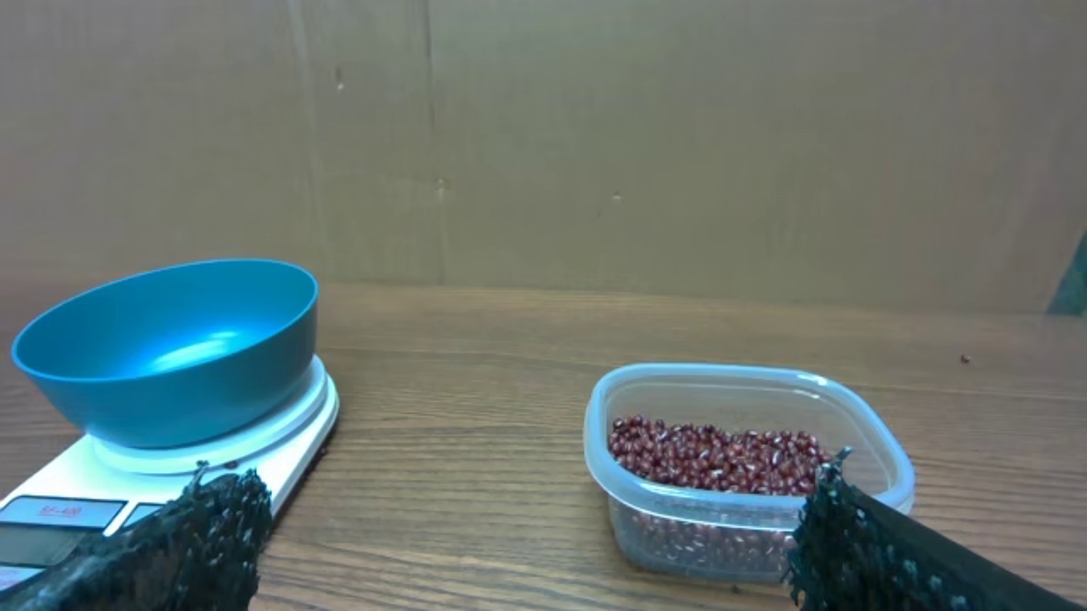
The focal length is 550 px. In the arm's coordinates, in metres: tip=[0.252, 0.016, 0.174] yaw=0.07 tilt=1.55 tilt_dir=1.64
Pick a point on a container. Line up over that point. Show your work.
Container: at (700, 533)
Going straight down, the gripper lands: below the image
Gap right in the image ~ 0.077 m
Gap up in the image ~ 0.117 m
Image right, in the arm's axes = (cos(yaw), sin(yaw)) = (cos(0.07), sin(0.07)) = (0.998, 0.070)
Image up, in the arm's axes = (-sin(yaw), cos(yaw)) = (-0.070, 0.998)
Move = gap right * image right + gap up * image up = 0.077 * (0.998, 0.070) + 0.117 * (-0.070, 0.998) = (0.069, 0.122) m
Target = tip + move = (0.252, 0.016) + (0.069, 0.122) = (0.321, 0.138) m
Distance to move = sqrt(0.069**2 + 0.122**2) = 0.140 m
Lined up to begin with (within 0.02 m)? 0.140 >= 0.02, so no
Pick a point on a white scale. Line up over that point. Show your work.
White scale: at (107, 482)
Going straight down, the gripper lands: below the image
Gap right in the image ~ -0.252 m
Gap up in the image ~ 0.172 m
Image right, in the arm's axes = (cos(yaw), sin(yaw)) = (cos(0.07), sin(0.07)) = (0.998, 0.070)
Image up, in the arm's axes = (-sin(yaw), cos(yaw)) = (-0.070, 0.998)
Move = gap right * image right + gap up * image up = -0.252 * (0.998, 0.070) + 0.172 * (-0.070, 0.998) = (-0.264, 0.154) m
Target = tip + move = (0.252, 0.016) + (-0.264, 0.154) = (-0.012, 0.170) m
Distance to move = sqrt((-0.264)**2 + 0.154**2) = 0.306 m
Lined up to begin with (within 0.02 m)? 0.306 >= 0.02, so no
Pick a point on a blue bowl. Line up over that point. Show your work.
Blue bowl: at (167, 355)
Going straight down, the gripper lands: below the image
Gap right in the image ~ -0.273 m
Gap up in the image ~ 0.276 m
Image right, in the arm's axes = (cos(yaw), sin(yaw)) = (cos(0.07), sin(0.07)) = (0.998, 0.070)
Image up, in the arm's axes = (-sin(yaw), cos(yaw)) = (-0.070, 0.998)
Move = gap right * image right + gap up * image up = -0.273 * (0.998, 0.070) + 0.276 * (-0.070, 0.998) = (-0.292, 0.256) m
Target = tip + move = (0.252, 0.016) + (-0.292, 0.256) = (-0.040, 0.272) m
Distance to move = sqrt((-0.292)**2 + 0.256**2) = 0.388 m
Lined up to begin with (within 0.02 m)? 0.388 >= 0.02, so no
